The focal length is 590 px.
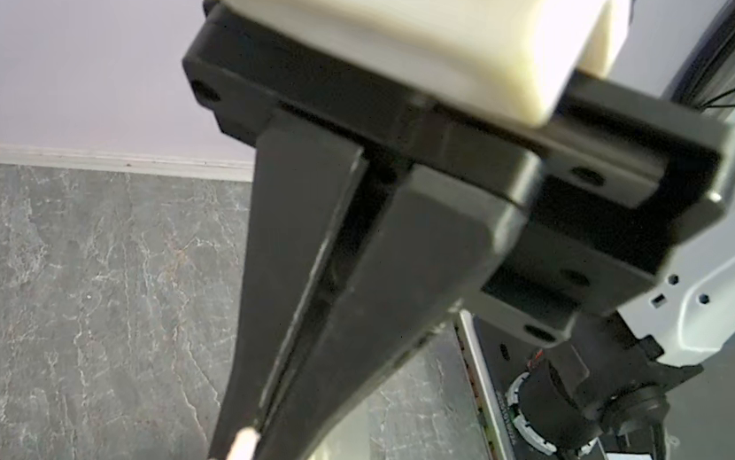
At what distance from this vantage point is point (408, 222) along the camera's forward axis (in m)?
0.10

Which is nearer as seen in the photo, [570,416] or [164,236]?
[570,416]

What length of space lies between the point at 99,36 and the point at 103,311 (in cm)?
24.5

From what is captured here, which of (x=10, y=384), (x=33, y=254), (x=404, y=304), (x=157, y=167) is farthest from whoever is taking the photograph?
(x=157, y=167)

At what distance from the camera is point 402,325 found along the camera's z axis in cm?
10.4

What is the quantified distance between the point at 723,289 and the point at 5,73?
58.8cm

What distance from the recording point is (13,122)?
1.842ft

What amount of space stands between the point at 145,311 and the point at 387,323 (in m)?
0.44

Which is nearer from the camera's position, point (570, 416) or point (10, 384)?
point (10, 384)

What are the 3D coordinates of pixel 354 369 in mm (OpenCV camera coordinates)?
(-3, 22, 105)

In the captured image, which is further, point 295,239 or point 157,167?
point 157,167

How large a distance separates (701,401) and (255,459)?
1.994 ft

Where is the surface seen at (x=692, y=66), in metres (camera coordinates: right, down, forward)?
(0.321, -0.159, 0.734)

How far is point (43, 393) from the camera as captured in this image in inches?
16.55

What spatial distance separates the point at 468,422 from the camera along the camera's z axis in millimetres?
533

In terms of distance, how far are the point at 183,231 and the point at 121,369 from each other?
152mm

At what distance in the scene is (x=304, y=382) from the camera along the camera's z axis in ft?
0.35

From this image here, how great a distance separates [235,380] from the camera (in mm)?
107

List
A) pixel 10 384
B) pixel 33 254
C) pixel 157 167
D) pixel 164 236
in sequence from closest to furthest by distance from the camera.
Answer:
pixel 10 384 → pixel 33 254 → pixel 164 236 → pixel 157 167

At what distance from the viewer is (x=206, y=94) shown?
0.386ft

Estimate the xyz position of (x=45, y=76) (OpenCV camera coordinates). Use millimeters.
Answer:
(-317, -145, 538)

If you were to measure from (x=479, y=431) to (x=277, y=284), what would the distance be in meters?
0.46

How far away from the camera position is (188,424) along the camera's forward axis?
447 millimetres
